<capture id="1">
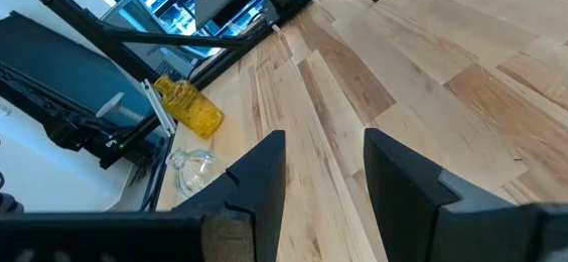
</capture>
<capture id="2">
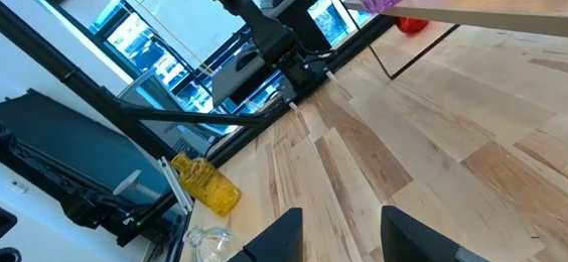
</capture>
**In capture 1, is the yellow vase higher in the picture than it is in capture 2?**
Yes

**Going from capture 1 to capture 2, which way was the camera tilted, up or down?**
Up

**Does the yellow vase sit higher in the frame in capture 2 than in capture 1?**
No

